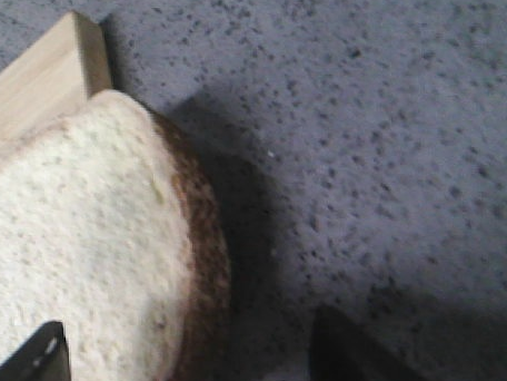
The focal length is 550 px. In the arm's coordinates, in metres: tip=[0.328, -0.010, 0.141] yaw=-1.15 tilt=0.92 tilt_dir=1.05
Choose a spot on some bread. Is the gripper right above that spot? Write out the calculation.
Bread: at (89, 230)
Going straight down, the gripper lands at: (288, 363)
Error right in the image ≈ -0.043 m
Error up in the image ≈ 0.038 m
Image right, in the arm's axes = (cos(yaw), sin(yaw)) = (cos(-1.15), sin(-1.15)) = (0.408, -0.913)
Image up, in the arm's axes = (-sin(yaw), cos(yaw)) = (0.913, 0.408)
Move = error right × image right + error up × image up = -0.043 × (0.408, -0.913) + 0.038 × (0.913, 0.408) = (0.017, 0.055) m
New position = tip + move = (0.328, -0.010) + (0.017, 0.055) = (0.345, 0.045) m
Distance to move = √(0.017² + 0.055²) = 0.058 m
Lined up (within 0.02 m)? 0.058 ≥ 0.02, so no
